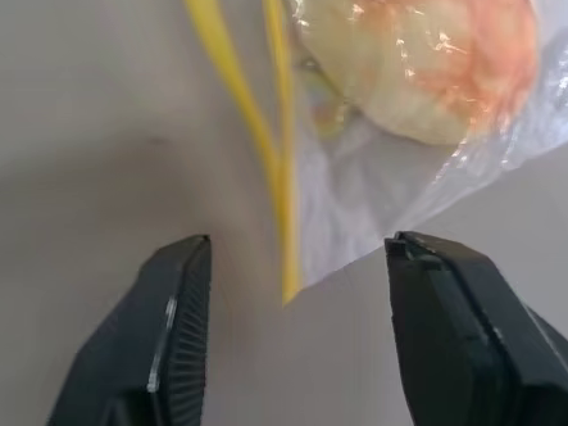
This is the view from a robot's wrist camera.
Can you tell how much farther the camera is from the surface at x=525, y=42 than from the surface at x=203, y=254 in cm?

4.6 cm

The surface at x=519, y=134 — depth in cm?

14.8 cm

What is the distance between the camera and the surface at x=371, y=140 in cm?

12.2 cm

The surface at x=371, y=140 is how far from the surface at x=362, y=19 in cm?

2.7 cm

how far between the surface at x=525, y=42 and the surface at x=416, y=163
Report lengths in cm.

4.4 cm

